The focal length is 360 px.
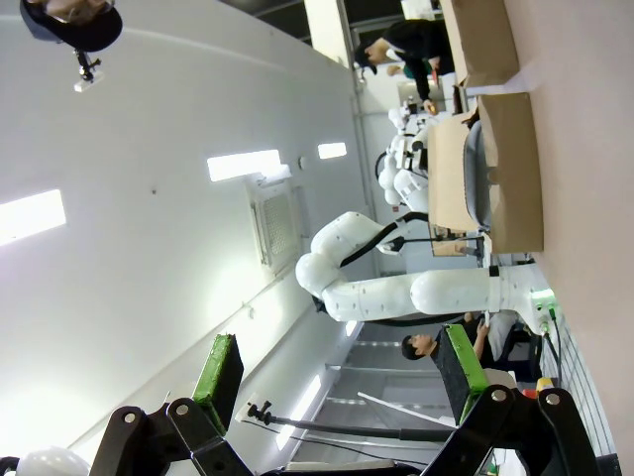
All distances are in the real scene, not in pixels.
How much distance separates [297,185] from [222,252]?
4.848 feet

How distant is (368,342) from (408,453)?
6.733 feet

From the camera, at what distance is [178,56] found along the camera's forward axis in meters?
2.164

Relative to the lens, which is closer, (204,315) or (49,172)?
(49,172)

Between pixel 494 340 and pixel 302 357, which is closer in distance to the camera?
pixel 494 340

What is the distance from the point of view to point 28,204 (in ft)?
4.229

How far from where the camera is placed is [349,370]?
13.964 ft

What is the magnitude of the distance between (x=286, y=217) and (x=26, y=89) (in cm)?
262.4

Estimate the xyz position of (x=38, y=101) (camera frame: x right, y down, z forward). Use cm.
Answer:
(-135.0, -69.3, 127.3)

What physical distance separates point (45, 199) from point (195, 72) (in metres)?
1.487

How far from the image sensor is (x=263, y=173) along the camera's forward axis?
3.152 metres

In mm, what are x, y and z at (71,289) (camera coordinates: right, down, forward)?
(-1228, 222, 1510)

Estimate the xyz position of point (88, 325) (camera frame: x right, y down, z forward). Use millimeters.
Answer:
(-1192, 422, 1592)

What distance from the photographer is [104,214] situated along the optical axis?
5.607 ft

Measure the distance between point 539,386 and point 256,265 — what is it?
257.2 cm

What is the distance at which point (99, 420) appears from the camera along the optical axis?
1553 mm

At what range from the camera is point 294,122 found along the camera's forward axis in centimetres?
385.2

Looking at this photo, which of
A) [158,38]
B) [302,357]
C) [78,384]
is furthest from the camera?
[302,357]

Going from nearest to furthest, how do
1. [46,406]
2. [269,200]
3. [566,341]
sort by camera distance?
[566,341], [46,406], [269,200]

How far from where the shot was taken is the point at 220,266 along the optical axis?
263.2 centimetres

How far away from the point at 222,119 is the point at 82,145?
130.4 centimetres

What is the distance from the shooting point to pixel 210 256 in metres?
2.531

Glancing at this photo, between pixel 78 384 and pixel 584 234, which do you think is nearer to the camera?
pixel 584 234
